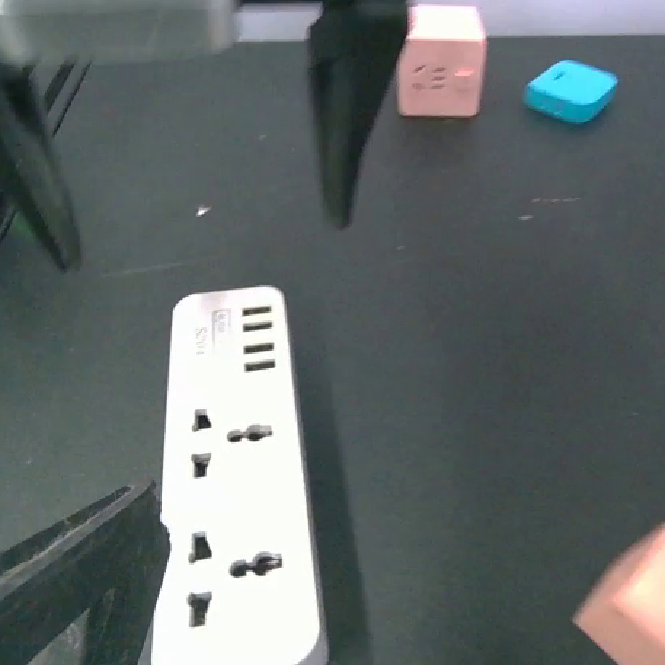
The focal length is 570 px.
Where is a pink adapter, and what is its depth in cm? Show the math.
Location: (441, 61)
Edge pixels: (439, 117), (444, 6)
Apparent span = √((444 - 439)² + (117 - 6)²) = 111 px
True span ≈ 8.2 cm
Depth = focal length × true span / apparent span = 570 × 8.2 / 111 = 42.1 cm
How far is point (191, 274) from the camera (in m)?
0.311
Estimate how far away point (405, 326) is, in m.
0.293
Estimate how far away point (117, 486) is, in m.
0.229
